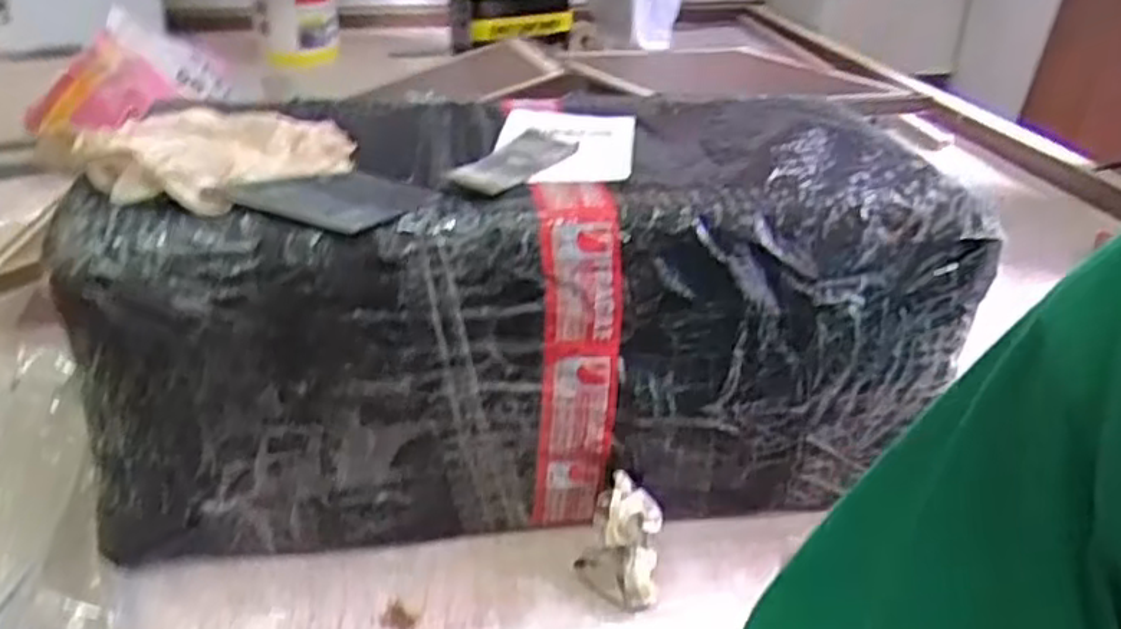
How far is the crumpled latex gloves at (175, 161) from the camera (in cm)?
60.8
